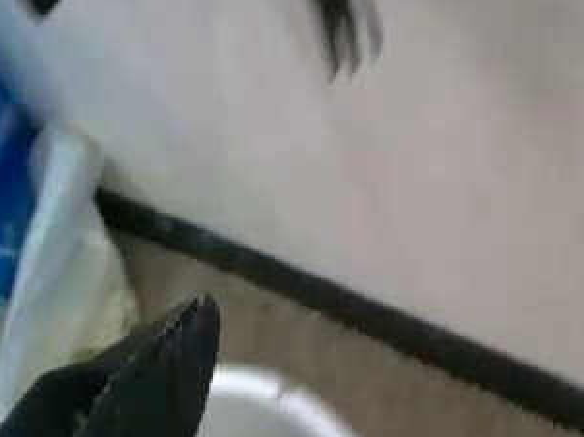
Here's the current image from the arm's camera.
For this image, determine the depth of the point at (x=424, y=408).
The camera is 57.5cm from the point at (x=424, y=408).
If you measured straight from the point at (x=134, y=258) to the point at (x=403, y=354) with a ruler, what would you get?
They're about 38.3cm apart.
What's the extra depth of the point at (x=134, y=258) beyond the point at (x=70, y=215)?
12.1cm farther.
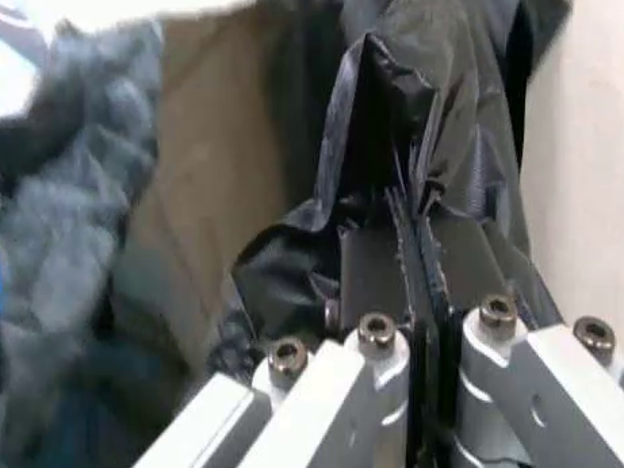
For this image, determine the depth of the point at (x=619, y=20).
The camera is 31.5cm from the point at (x=619, y=20).
If you measured straight from the point at (x=573, y=23) to the point at (x=536, y=214) with a ruler, what would you get?
They're about 13.1cm apart.
What's the extra depth of the point at (x=573, y=23) beyond the point at (x=402, y=194)?
20.5cm farther.
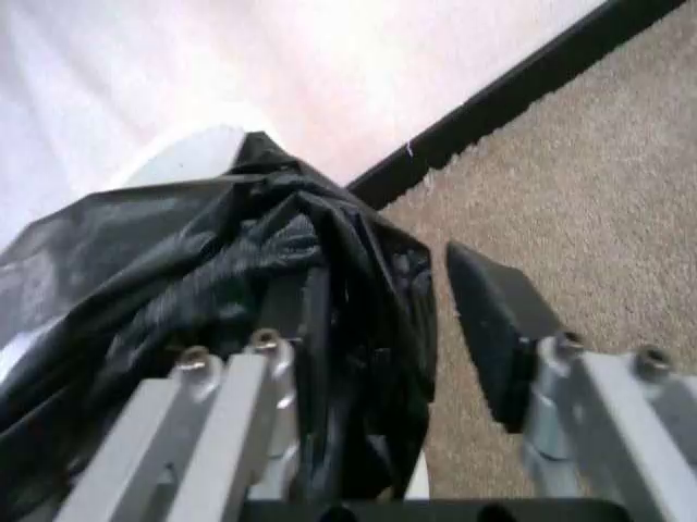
For this image, determine the depth of the trash bin at pixel (x=185, y=152).
The camera is 24.6cm from the trash bin at pixel (x=185, y=152).
If you measured straight from the point at (x=45, y=159) to the trash bin at pixel (x=185, y=152) with a ruler, what would you get?
They're about 29.3cm apart.
